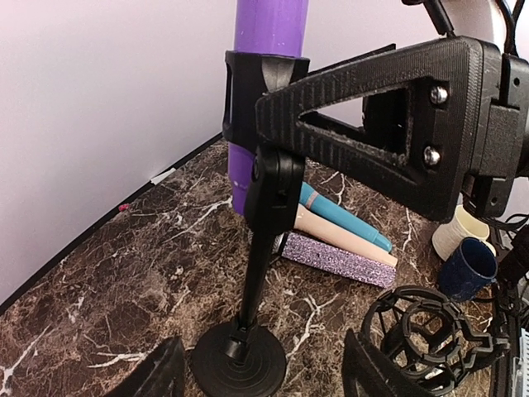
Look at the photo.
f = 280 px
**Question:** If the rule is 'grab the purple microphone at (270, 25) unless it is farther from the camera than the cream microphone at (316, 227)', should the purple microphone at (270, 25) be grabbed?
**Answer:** yes

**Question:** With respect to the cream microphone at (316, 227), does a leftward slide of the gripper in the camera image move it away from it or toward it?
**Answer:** away from it

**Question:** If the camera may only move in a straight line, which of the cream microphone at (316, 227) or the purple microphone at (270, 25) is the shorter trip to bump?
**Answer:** the purple microphone

